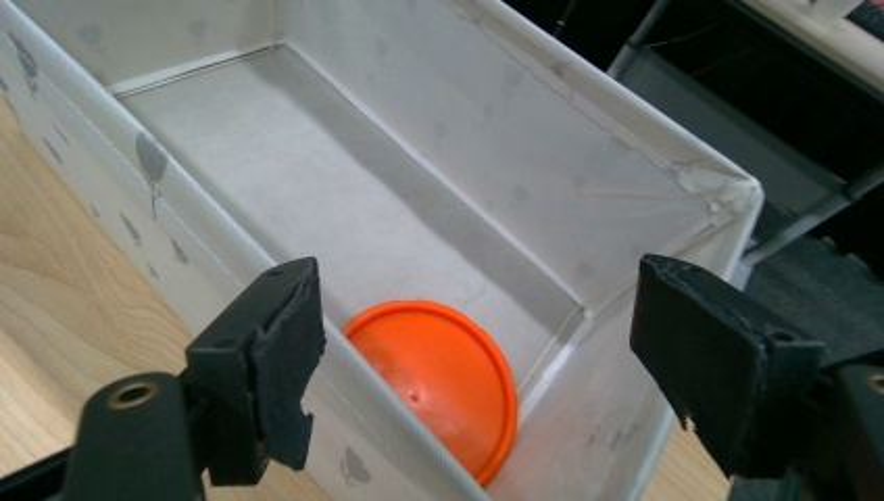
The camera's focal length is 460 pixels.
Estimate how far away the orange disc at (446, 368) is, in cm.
31.3
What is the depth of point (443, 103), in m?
0.43
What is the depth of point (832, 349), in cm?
149.7
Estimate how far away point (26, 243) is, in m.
0.32
